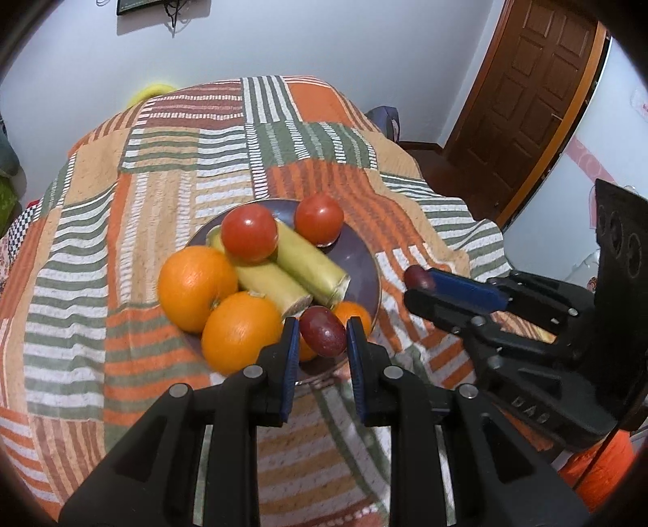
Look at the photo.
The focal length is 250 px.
Can the camera see the dark plate right now? Write 1 for yes and 0 for no.
=> 1
depth check: the surface at (372, 394) vs the dark red grape at (322, 330), which is farther
If it isn't there, say 'null'.
=> The dark red grape at (322, 330)
whats closer to the camera the surface at (226, 391) or the patchwork cloth at (161, 161)
If it isn't there, say 'null'.
=> The surface at (226, 391)
Range to the surface at (438, 230)? Use cm. Roughly is fine.
=> 32 cm
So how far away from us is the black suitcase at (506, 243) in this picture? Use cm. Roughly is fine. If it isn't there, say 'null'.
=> null
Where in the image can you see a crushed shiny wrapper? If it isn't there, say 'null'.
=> null
